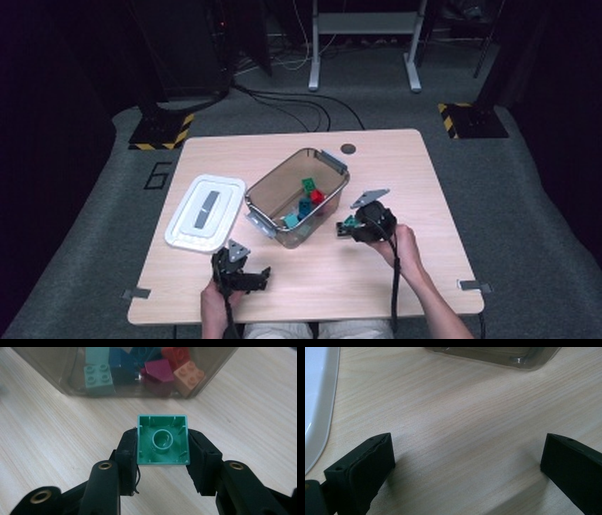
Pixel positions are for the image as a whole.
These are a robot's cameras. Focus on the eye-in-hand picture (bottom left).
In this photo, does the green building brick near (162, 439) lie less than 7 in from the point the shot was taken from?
Yes
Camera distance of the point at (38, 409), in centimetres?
19.3 cm
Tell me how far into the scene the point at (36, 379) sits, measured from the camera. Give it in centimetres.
21.0 cm
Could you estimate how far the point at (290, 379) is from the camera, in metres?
0.231 m
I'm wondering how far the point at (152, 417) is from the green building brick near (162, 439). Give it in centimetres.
1.8 cm
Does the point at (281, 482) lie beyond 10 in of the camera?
No
